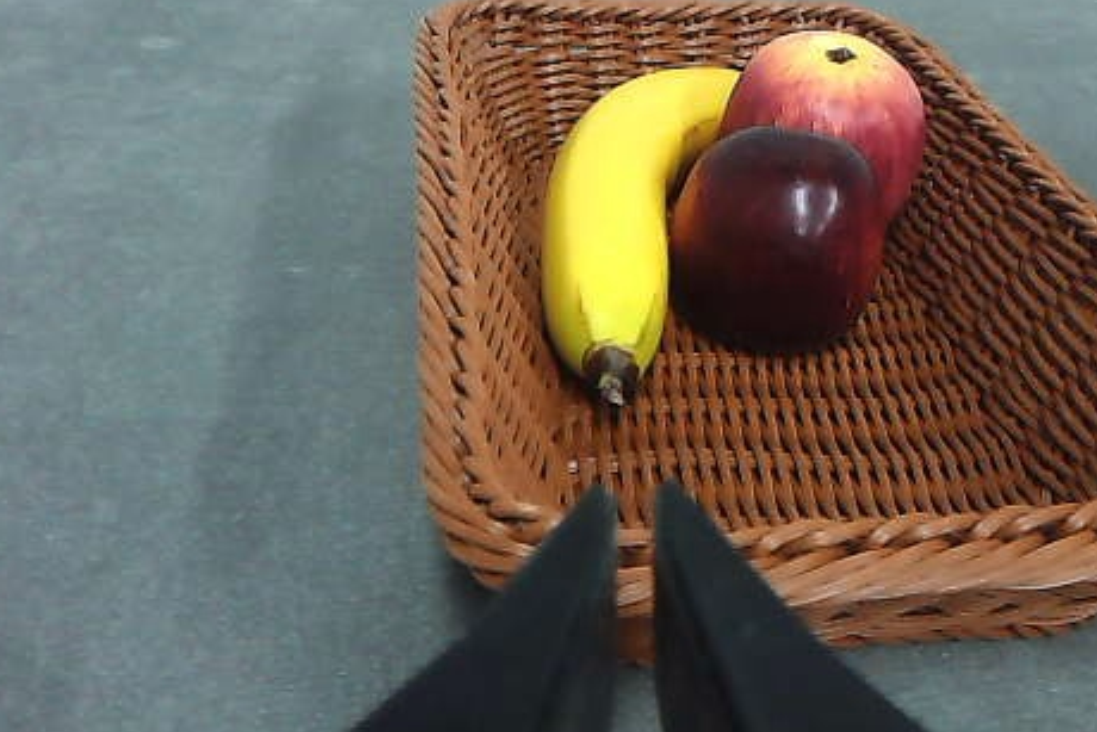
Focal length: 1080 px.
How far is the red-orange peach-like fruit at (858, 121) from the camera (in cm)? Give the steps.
True size ≈ 6.4 cm
Opposite edges: (748, 65), (922, 154)
Size in pixels = √((922 - 748)² + (154 - 65)²) = 195 px
Depth = focal length · true size / size in pixels = 1080 · 6.4 / 195 = 35.4 cm
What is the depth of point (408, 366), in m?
0.325
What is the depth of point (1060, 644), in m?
0.260
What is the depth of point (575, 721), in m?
0.090
